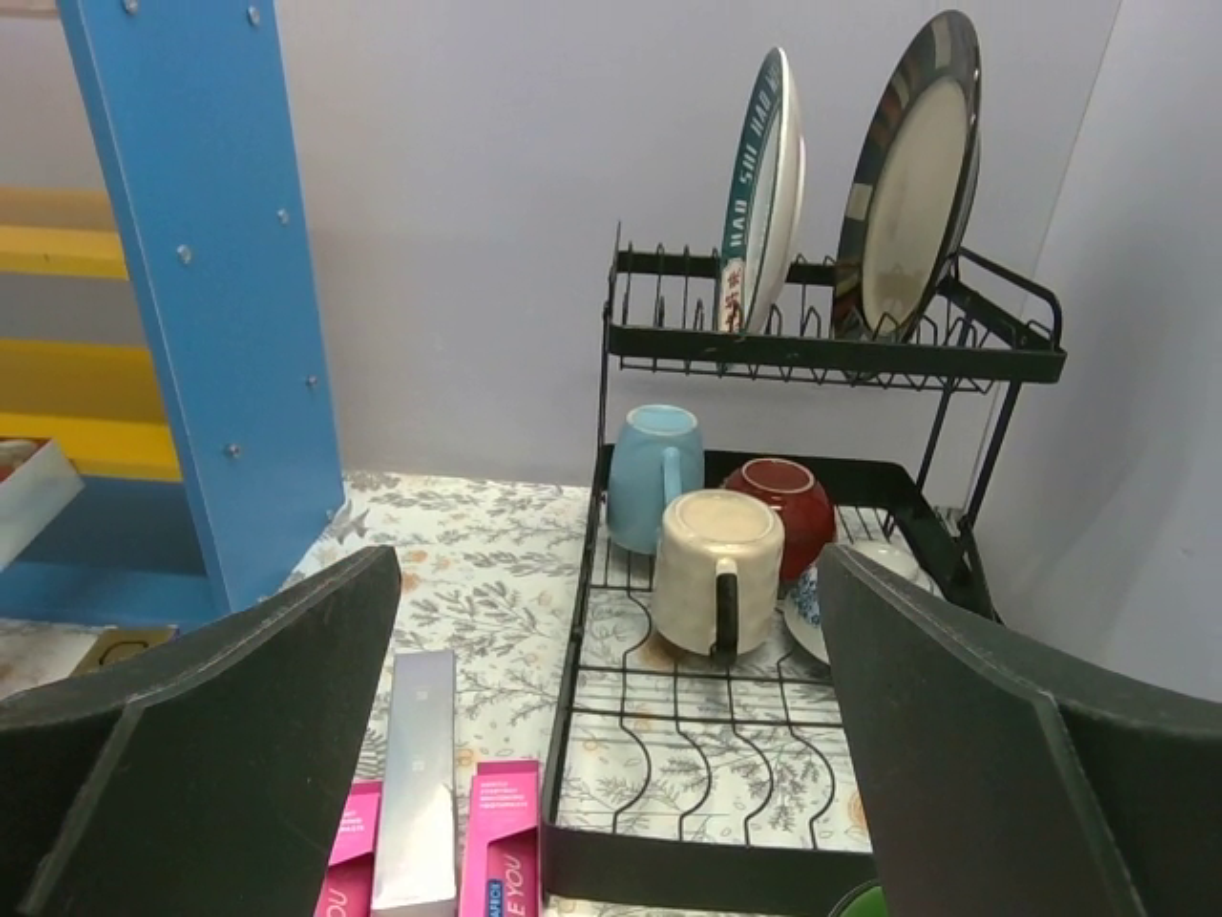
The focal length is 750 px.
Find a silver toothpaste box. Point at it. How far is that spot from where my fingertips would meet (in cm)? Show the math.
Where the fingertips would meet: at (604, 563), depth ≈ 14.9 cm
Silver toothpaste box: at (413, 858), depth ≈ 35.7 cm
Forward = object depth − fingertip depth = 35.7 − 14.9 = 20.8 cm
Right of the fingertips ≈ -9.4 cm
Down from the fingertips ≈ 16.9 cm
Straight-line distance = √(forward² + right² + down²) = √(20.8² + (-9.4)² + 16.9²) = 28.4 cm
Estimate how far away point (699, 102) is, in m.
0.60
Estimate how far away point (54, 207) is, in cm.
51.9
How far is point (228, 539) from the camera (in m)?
0.52
